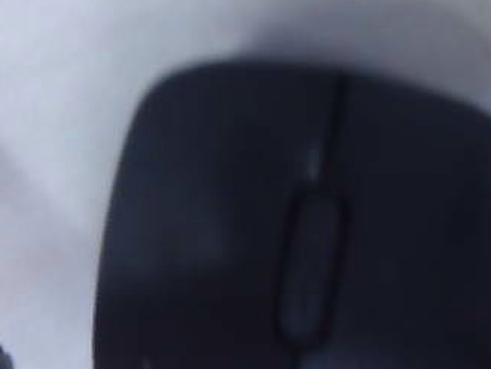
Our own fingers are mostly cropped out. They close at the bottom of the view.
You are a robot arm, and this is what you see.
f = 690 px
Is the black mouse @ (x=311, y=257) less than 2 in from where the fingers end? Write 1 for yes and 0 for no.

1

